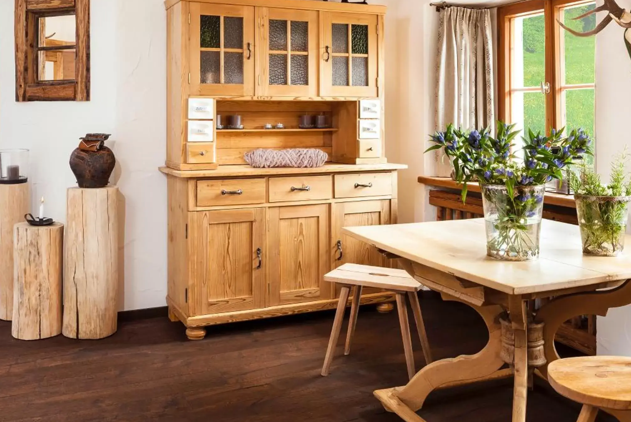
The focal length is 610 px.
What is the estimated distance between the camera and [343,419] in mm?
2724

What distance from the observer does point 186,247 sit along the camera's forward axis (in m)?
3.63

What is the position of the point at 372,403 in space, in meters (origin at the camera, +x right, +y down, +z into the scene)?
(0.26, 0.88, 2.89)

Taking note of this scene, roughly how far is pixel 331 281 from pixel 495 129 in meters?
1.97

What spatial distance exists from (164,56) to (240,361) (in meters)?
2.01

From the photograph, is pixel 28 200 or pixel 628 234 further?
pixel 28 200

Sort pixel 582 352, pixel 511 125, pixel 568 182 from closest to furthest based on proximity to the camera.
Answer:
pixel 511 125 → pixel 568 182 → pixel 582 352

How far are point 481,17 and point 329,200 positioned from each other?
5.76 feet

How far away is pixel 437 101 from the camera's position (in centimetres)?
438

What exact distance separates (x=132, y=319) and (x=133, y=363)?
795mm

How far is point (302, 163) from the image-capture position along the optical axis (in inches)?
154

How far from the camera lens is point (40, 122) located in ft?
13.0

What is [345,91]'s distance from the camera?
4106 mm

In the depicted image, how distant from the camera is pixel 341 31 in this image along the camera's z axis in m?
4.07

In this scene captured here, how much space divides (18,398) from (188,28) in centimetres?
220

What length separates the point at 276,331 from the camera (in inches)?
151

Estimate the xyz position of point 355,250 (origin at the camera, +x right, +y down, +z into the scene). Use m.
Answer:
(0.26, 0.26, 4.12)

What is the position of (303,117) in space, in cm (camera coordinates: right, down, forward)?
(-9, -66, 430)

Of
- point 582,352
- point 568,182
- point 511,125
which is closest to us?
point 511,125

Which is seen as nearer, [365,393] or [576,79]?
[365,393]

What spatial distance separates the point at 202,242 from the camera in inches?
143

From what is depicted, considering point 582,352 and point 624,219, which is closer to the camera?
point 624,219

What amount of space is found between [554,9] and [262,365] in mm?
2845
